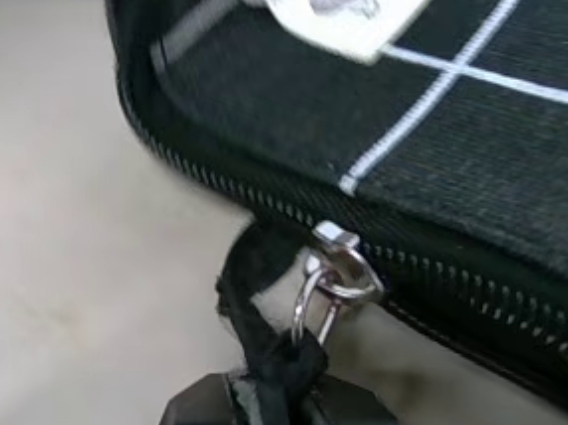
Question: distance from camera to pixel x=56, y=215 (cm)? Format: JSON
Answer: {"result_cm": 11.8}

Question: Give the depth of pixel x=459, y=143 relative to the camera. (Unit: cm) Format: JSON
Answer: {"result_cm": 10.5}

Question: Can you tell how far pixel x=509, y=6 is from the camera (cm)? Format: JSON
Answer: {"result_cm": 11.8}

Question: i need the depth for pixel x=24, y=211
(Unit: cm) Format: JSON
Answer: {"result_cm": 11.9}

